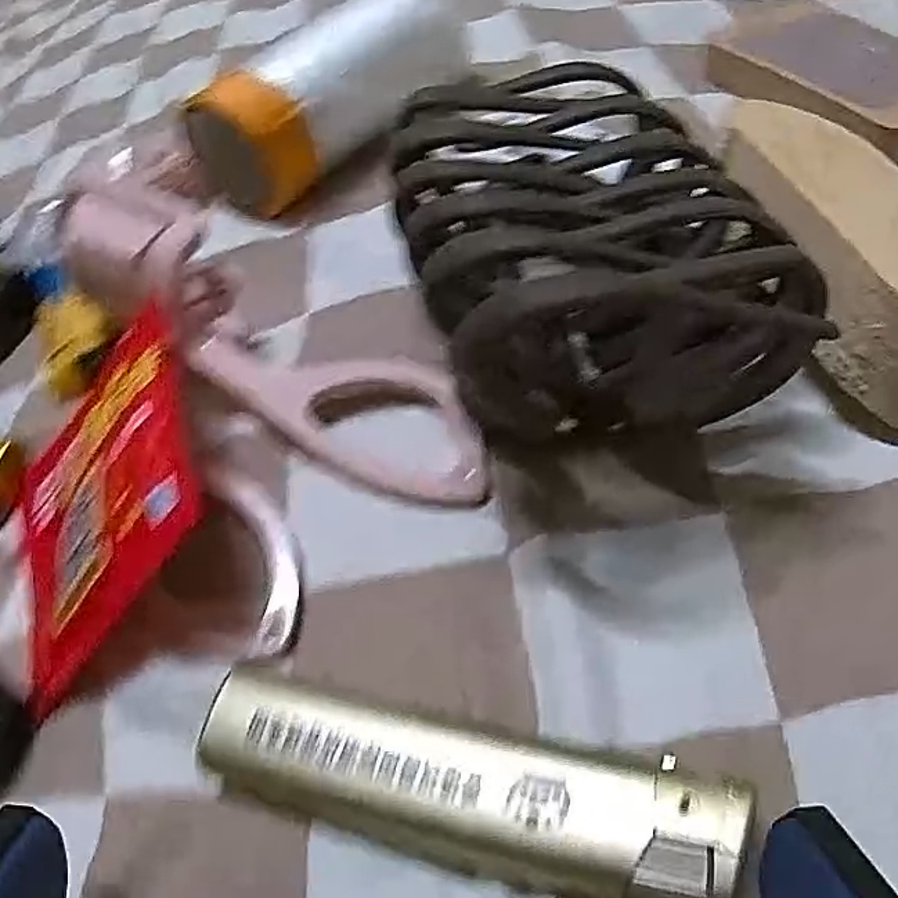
- the gold lighter depth from viewpoint: 11.1cm
- the gold lighter width: 2.1cm
